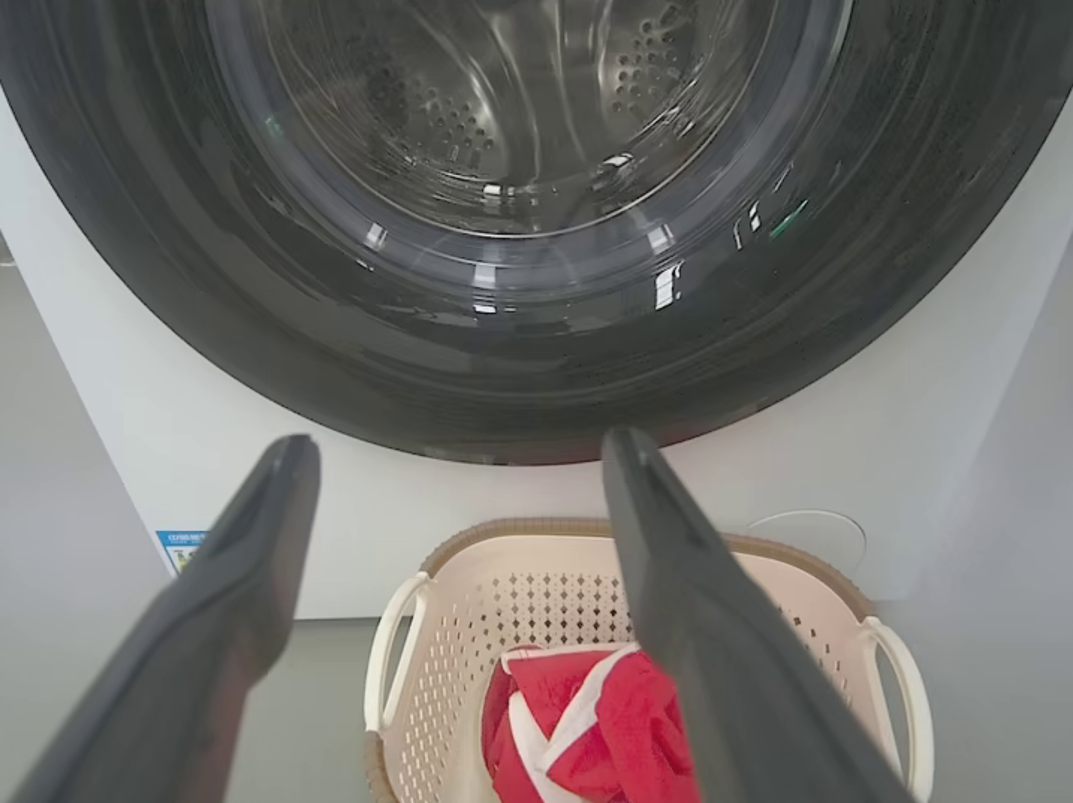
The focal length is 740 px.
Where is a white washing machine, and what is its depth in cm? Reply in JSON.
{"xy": [207, 410], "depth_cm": 47.3}
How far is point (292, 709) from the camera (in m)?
0.55
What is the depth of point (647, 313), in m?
0.41
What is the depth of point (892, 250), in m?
0.35
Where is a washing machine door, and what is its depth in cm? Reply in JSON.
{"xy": [99, 114], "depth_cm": 33.6}
